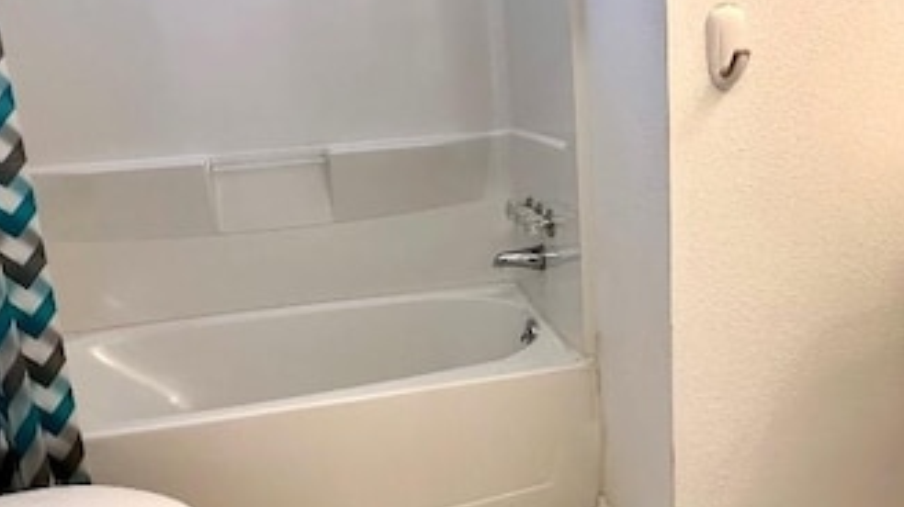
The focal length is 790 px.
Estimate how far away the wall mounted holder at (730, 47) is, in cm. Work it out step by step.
Opposite edges: (717, 4), (731, 89)
Physical size: about 12.9 cm
Apparent size = sqrt((731 - 717)^2 + (89 - 4)^2) = 86 px
Distance = focal length * physical size / apparent size = 790 * 12.9 / 86 = 118.5 cm
